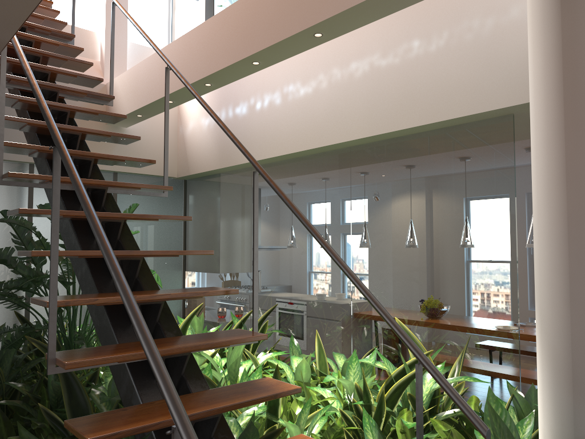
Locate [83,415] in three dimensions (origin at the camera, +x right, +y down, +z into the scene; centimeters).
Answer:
(-89, 84, 216)

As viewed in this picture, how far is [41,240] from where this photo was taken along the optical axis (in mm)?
3473

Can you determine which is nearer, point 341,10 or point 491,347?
point 341,10

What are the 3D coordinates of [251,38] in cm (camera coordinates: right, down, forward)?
(-25, -111, 311)

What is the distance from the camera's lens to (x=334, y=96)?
3.62 m

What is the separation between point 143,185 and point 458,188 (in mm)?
1800

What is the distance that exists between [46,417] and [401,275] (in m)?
2.15

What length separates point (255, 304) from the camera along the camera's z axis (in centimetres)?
209

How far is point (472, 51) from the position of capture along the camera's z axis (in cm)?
282

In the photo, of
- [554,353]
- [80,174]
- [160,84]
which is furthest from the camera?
[160,84]

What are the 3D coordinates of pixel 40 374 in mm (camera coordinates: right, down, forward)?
(-1578, 969, 3176)

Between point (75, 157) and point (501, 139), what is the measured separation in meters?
2.28

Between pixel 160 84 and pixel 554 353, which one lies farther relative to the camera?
pixel 160 84

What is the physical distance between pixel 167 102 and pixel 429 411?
212 cm

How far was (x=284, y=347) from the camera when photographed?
163 inches

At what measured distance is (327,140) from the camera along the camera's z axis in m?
3.66

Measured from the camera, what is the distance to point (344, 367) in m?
3.12

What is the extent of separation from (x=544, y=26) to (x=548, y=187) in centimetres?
55

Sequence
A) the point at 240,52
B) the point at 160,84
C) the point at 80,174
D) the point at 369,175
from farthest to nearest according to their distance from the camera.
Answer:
the point at 160,84 → the point at 369,175 → the point at 240,52 → the point at 80,174

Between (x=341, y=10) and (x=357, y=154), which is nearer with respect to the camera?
(x=341, y=10)

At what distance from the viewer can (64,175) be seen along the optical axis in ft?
8.38

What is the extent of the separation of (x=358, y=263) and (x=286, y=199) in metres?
1.74

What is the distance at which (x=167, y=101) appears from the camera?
2752mm
